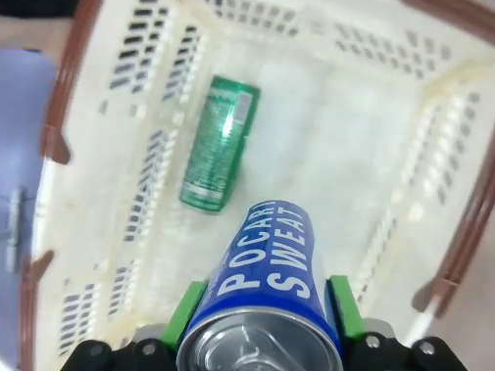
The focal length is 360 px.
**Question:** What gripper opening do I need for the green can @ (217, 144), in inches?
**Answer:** 1.9 inches

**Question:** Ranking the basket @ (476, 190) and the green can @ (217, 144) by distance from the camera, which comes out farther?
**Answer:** The green can

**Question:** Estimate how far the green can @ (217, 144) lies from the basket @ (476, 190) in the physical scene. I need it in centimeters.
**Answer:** 22.9 centimeters

